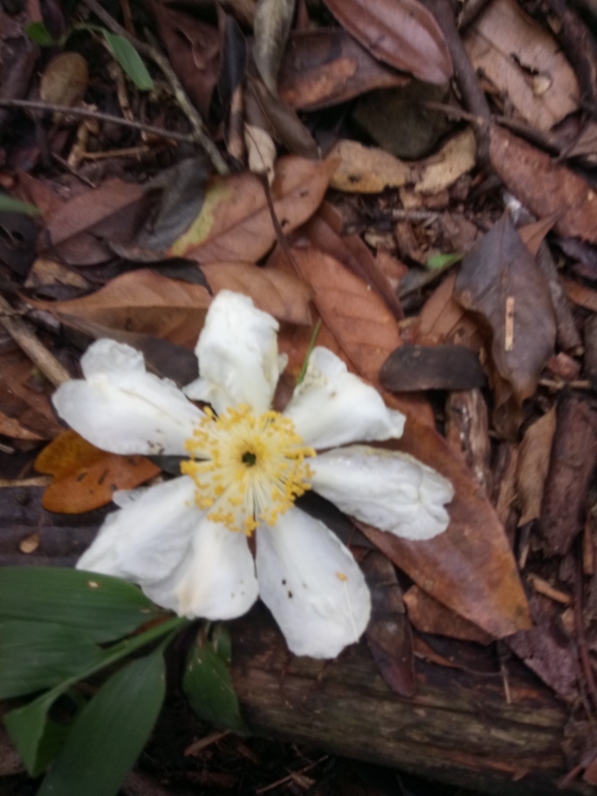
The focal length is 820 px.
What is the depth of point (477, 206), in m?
0.211
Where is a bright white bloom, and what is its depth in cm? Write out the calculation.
Location: (251, 478)
Edge pixels: (82, 364), (432, 535)
Apparent size = √((432 - 82)² + (535 - 364)²) = 390 px
Real size ≈ 8.9 cm
Distance = focal length · real size / apparent size = 820 · 8.9 / 390 = 18.7 cm
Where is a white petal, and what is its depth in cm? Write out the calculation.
Location: (310, 586)
Edge pixels: (280, 518), (340, 651)
Apparent size = √((340 - 280)² + (651 - 518)²) = 146 px
Real size ≈ 3.3 cm
Distance = focal length · real size / apparent size = 820 · 3.3 / 146 = 18.5 cm
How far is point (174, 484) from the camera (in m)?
0.191
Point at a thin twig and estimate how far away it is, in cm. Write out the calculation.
Location: (500, 120)
Edge pixels: (421, 102), (560, 145)
Apparent size = √((560 - 421)² + (145 - 102)²) = 145 px
Real size ≈ 3.7 cm
Distance = focal length · real size / apparent size = 820 · 3.7 / 145 = 20.9 cm
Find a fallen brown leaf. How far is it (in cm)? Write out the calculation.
Location: (473, 519)
Edge pixels: (311, 249), (502, 633)
Apparent size = √((502 - 311)² + (633 - 249)²) = 429 px
Real size ≈ 9.8 cm
Distance = focal length · real size / apparent size = 820 · 9.8 / 429 = 18.7 cm
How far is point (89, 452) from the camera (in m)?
0.193
